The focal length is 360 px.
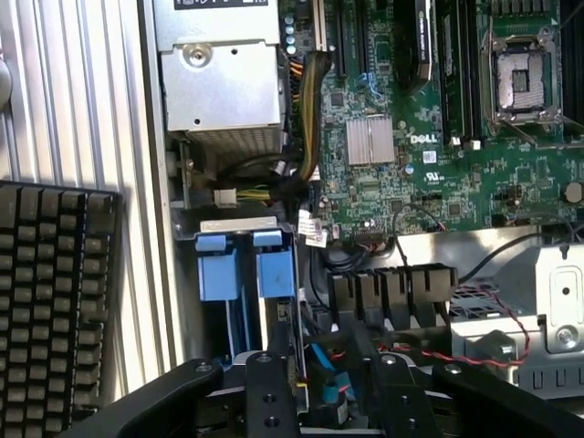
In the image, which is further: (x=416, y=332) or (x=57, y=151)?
(x=57, y=151)

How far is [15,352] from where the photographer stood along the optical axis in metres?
0.332

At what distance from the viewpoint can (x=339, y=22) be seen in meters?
0.337

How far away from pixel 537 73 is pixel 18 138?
0.520m

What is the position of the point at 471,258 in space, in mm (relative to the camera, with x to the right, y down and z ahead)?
(188, 37, 373)

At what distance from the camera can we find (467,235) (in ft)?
1.217

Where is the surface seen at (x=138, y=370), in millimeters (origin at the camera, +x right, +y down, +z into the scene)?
(-161, 156, 376)

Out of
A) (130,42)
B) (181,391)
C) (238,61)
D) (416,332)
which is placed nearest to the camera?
(181,391)

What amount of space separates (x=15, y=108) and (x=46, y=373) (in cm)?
26.2

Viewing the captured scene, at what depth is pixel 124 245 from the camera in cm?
36.6

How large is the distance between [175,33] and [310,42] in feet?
0.595

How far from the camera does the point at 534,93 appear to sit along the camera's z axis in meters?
0.352

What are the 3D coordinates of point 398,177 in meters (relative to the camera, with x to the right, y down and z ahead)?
(0.105, -0.045, 0.352)

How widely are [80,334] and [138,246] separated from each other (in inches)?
3.76

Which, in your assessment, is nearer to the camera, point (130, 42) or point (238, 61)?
point (238, 61)

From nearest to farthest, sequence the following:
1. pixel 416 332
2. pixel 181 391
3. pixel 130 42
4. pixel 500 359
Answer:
1. pixel 181 391
2. pixel 500 359
3. pixel 416 332
4. pixel 130 42

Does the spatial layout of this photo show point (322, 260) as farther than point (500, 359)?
Yes

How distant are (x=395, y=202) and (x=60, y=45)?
0.367 metres

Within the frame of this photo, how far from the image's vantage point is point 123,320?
0.371 m

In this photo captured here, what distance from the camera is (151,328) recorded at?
14.68 inches

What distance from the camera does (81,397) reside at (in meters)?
0.336

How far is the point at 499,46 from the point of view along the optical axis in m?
0.347

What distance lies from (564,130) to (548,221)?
91 mm
